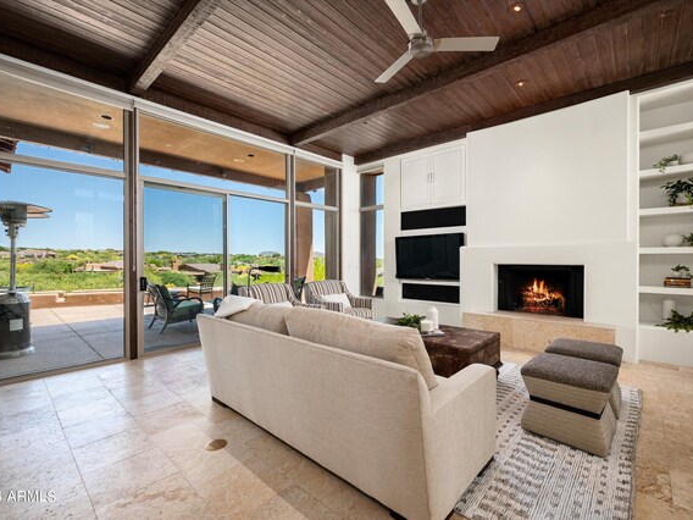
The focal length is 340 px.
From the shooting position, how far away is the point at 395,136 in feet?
19.3

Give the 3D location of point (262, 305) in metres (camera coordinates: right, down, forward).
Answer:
(-0.60, 0.33, 2.49)

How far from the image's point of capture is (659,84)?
3660 mm

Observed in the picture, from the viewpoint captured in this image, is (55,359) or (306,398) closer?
(306,398)

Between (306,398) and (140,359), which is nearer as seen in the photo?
(306,398)

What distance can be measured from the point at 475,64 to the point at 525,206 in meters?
2.03

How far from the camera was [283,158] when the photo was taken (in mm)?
5881

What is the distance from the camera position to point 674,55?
11.1ft

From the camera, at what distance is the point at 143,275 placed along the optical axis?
424 cm

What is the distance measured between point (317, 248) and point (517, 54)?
4.38 meters

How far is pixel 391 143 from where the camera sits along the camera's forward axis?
6.27m

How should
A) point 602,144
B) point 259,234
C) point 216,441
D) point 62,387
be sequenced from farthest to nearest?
1. point 259,234
2. point 602,144
3. point 62,387
4. point 216,441

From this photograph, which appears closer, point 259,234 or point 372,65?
point 372,65

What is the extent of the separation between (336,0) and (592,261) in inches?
154

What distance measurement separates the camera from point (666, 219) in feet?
12.9

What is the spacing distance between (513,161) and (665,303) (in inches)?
97.8

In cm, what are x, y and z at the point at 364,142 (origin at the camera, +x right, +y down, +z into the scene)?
(33, -214, 616)

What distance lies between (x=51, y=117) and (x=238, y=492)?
4.18 m

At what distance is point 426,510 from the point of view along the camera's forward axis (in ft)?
4.55

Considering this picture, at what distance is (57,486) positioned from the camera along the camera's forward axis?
187cm

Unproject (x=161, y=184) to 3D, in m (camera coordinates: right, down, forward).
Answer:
(-2.35, -0.96, 4.44)

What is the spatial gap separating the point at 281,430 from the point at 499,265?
3.92 metres

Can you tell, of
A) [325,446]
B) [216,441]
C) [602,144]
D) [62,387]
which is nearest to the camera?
[325,446]
